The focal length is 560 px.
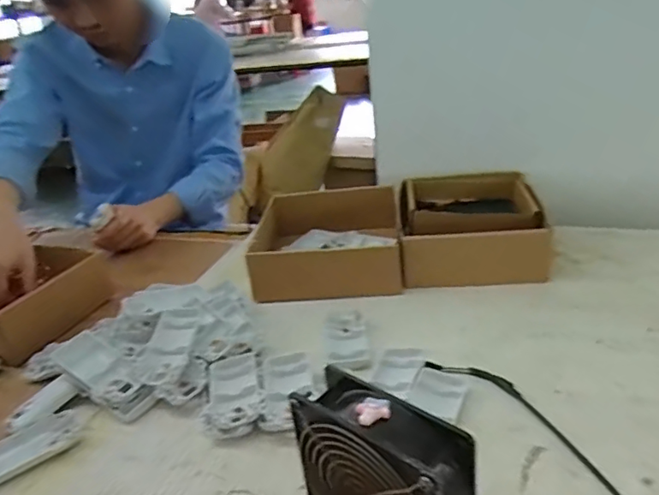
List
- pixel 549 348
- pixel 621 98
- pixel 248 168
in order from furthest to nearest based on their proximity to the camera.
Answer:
pixel 248 168, pixel 621 98, pixel 549 348

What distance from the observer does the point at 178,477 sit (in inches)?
18.62

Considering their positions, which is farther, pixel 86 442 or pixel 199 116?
pixel 199 116

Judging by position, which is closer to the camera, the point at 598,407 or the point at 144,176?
the point at 598,407

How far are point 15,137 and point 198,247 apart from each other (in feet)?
1.019

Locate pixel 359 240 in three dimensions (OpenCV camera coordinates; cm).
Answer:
(4.3, -1.1, 82.1)

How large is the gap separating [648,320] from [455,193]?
30.7cm

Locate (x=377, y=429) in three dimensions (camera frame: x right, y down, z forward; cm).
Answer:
(3.0, 11.1, 34.3)

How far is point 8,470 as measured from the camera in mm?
490

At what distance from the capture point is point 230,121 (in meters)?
1.123

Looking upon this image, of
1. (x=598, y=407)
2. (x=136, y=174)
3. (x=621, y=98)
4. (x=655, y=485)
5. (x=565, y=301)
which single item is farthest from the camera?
(x=136, y=174)

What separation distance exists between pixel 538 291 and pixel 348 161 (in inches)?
84.19

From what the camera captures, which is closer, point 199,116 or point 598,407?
point 598,407

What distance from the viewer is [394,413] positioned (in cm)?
35.2

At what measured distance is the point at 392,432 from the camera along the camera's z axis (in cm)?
34.4

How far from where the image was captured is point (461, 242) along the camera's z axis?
2.241 feet

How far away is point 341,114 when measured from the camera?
2.586m

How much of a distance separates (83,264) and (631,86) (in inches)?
38.11

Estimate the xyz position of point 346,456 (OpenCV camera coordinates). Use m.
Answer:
(0.011, 0.135, 0.362)

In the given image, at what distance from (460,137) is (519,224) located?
332 mm

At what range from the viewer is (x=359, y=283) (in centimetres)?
69.0

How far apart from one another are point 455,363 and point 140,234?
58.7 cm

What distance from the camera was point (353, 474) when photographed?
0.362 metres
